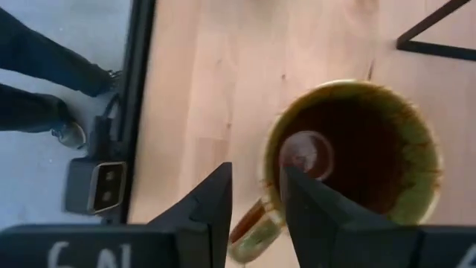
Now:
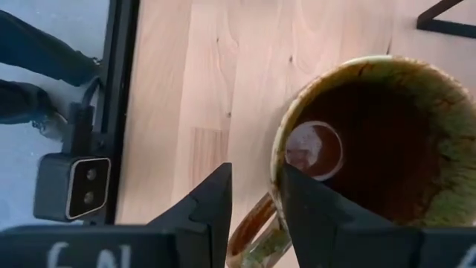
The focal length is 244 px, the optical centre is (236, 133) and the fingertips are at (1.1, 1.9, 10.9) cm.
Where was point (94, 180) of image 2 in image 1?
[111, 181]
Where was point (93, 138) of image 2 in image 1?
[111, 146]
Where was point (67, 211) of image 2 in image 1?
[90, 206]
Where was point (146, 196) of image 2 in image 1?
[156, 198]
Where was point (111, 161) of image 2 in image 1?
[126, 166]
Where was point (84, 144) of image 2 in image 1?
[104, 150]
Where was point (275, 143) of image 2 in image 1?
[261, 150]
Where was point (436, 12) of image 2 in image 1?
[412, 34]
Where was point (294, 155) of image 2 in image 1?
[293, 160]
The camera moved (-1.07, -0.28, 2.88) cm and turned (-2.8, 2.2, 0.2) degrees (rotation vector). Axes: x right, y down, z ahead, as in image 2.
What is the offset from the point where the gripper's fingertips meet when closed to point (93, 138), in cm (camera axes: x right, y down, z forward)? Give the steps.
Same point in image 1: (111, 146)
Lens distortion: small
Without the rotation = (111, 146) rotated by (2.8, -2.2, -0.2) degrees = (99, 135)
Disparity in x = 99 - 93 = 6 px, too small to triangulate
Estimated depth ≈ 21.1 cm
Right of the camera ≈ -12.5 cm
Down from the camera ≈ 0.5 cm
Offset = (right, down, depth) - fingertips = (-12.5, 0.5, 21.1) - (1.1, 1.9, 10.9) = (-13.6, -1.4, 10.2) cm
Between the fingers? no
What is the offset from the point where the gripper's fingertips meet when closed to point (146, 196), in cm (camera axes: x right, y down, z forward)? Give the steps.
Same point in image 1: (156, 198)
Lens distortion: small
Without the rotation = (156, 198) rotated by (2.8, -2.2, -0.2) degrees = (147, 186)
Disparity in y = 186 - 196 = -10 px
Pixels from centre = 186 - 133 = 53 px
Depth = (focal length × move down - pixels from centre × move ahead) / disparity = (244 × (-0.28) - 53 × 2.88) / (-10) = (-68.32 - 152.64) / (-10) = -220.96 / (-10) = 22.1 cm
Right of the camera = (x - centre x) × depth / focal length = (146 - 236) × 22.1 / 244 = -8.2 cm
Down from the camera = (y - centre y) × depth / focal length = (196 - 133) × 22.1 / 244 = 5.7 cm
Offset = (right, down, depth) - fingertips = (-8.2, 5.7, 22.1) - (1.1, 1.9, 10.9) = (-9.3, 3.8, 11.2) cm
Between the fingers? no
